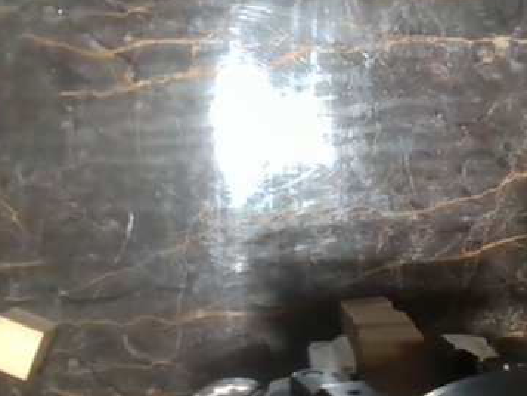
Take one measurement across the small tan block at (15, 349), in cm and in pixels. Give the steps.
Actual size ≈ 2.4 cm
Endpoints: (6, 373), (29, 314)
Apparent size = sqrt((29 - 6)^2 + (373 - 314)^2) = 63 px
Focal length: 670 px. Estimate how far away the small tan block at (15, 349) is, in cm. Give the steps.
Depth = focal length * actual size / apparent size = 670 * 2.4 / 63 = 25.5 cm
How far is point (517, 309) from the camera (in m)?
0.281
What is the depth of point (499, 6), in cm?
27.9
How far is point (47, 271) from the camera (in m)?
0.279
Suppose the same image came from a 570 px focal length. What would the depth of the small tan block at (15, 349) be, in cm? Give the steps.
Depth = focal length * actual size / apparent size = 570 * 2.4 / 63 = 21.7 cm
